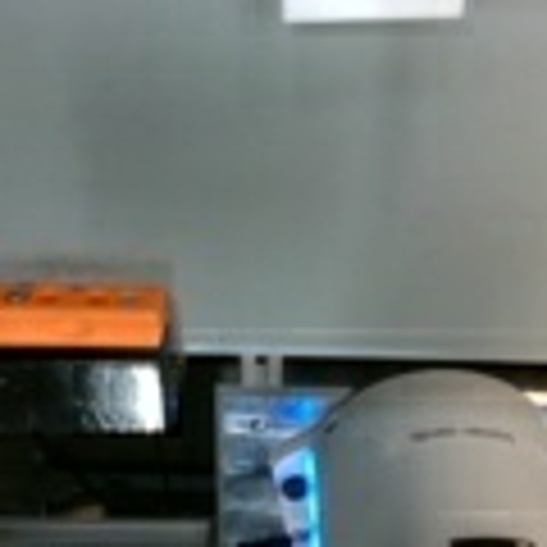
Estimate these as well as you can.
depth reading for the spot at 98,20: 0.189 m
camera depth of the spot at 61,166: 0.208 m
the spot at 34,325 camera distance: 0.218 m
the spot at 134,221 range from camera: 0.217 m
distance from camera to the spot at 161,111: 0.200 m
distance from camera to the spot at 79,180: 0.210 m
